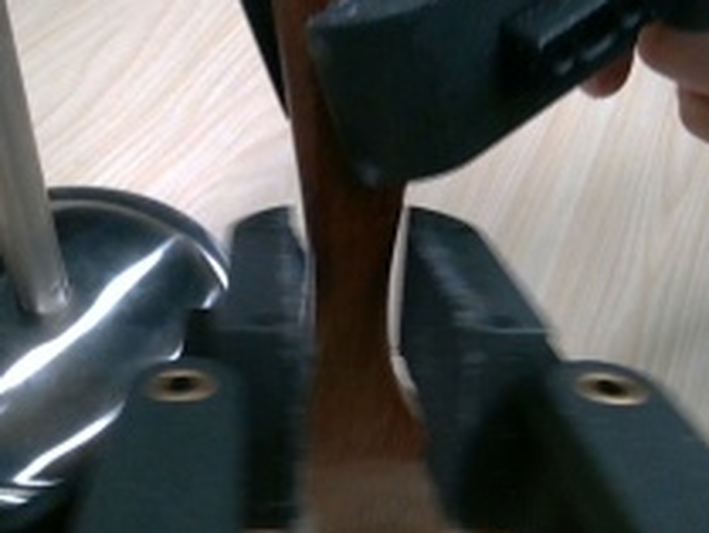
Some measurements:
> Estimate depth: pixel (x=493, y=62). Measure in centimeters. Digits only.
8.9
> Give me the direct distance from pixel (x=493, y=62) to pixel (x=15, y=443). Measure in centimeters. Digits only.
21.0
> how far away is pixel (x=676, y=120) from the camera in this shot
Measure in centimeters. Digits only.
42.1
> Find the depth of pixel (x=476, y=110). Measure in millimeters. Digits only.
91
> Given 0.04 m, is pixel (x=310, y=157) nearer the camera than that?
nope
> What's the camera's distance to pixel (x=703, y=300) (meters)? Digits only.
0.331
